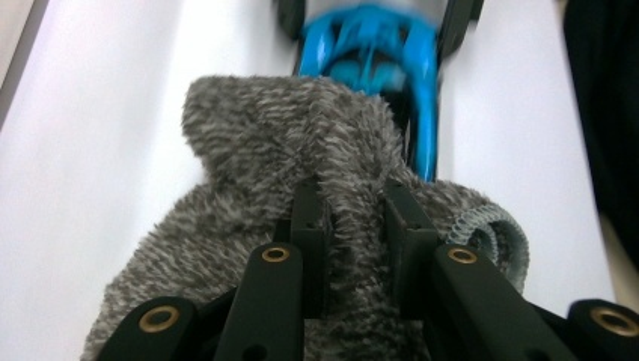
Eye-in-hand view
The depth of the surface at 538,224 exceeds that of the grey fluffy cloth at 302,164 by 0.046 m.
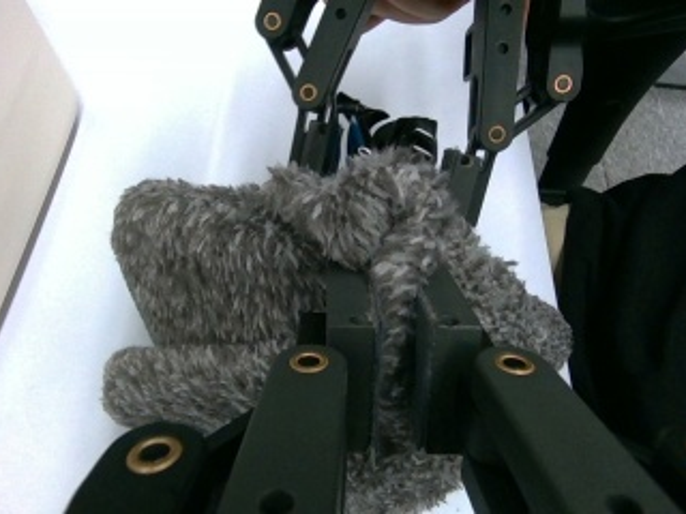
The depth of the grey fuzzy knitted sock at 209,247 exceeds that of the surface at 549,373 by 0.037 m.
